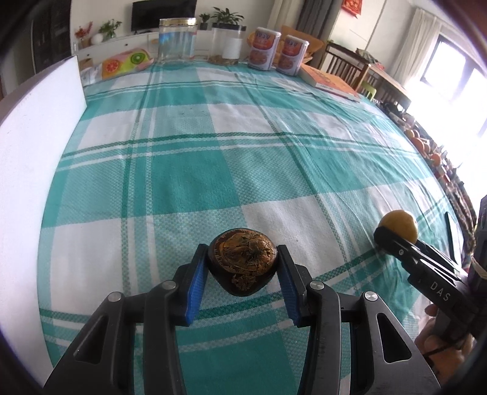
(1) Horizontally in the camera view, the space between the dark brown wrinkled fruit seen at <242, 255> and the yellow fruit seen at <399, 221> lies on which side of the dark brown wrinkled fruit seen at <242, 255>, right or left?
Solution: Right
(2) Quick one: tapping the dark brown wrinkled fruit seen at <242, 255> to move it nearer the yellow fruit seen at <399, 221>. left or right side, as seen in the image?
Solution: Left
